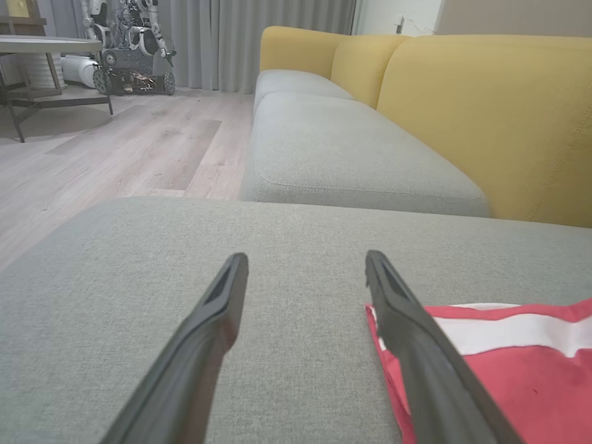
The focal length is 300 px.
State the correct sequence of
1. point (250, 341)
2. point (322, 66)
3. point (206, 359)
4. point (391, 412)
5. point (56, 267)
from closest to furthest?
point (206, 359)
point (391, 412)
point (250, 341)
point (56, 267)
point (322, 66)

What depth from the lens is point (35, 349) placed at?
0.213 m

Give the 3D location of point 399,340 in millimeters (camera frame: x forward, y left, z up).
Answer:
(78, -28, -32)

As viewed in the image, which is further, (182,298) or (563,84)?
(563,84)

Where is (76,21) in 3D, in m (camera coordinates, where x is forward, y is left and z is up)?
(3.010, 2.180, 1.994)

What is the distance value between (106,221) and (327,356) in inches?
12.35

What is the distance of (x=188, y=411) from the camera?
5.5 cm

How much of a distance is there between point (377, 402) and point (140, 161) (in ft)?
5.118

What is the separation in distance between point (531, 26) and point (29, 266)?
1.471m

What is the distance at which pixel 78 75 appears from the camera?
9.164 ft

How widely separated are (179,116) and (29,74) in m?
1.423

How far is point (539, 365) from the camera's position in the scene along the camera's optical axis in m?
0.196

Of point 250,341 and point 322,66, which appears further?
point 322,66

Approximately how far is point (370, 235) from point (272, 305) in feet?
0.566

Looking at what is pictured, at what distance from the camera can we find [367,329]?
24.4 centimetres

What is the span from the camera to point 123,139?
1736mm

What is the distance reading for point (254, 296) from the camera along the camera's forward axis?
26.7 cm

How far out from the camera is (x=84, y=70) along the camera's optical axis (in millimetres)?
2715

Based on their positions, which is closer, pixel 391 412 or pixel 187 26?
pixel 391 412

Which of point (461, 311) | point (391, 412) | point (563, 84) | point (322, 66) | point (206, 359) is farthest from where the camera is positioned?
point (322, 66)

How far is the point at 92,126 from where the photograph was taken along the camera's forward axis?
1.866m

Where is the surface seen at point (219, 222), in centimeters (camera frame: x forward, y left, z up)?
(38.1, 9.6, -0.1)

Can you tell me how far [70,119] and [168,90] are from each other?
3.912 ft
